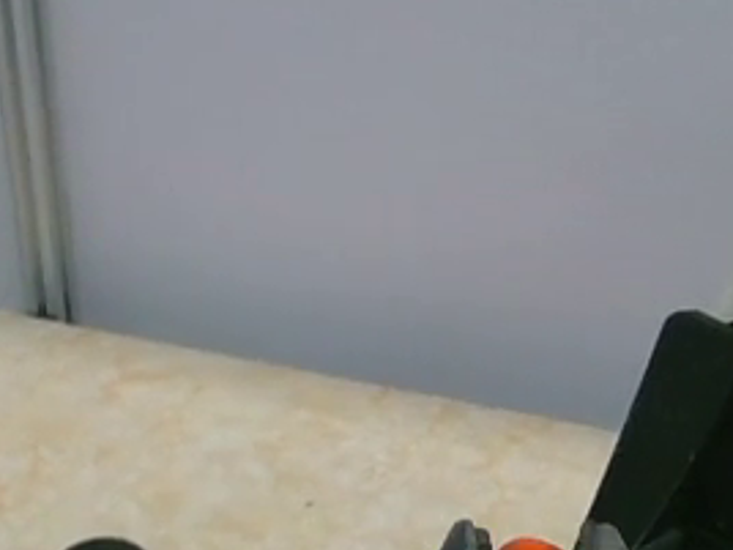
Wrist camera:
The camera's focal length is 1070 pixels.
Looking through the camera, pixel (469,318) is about 82.4 cm away.
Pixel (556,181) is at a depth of 76.3 cm.
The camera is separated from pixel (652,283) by 75.9 cm.
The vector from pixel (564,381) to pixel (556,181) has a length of 15.4 cm.
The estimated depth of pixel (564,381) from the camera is 80.7 cm.
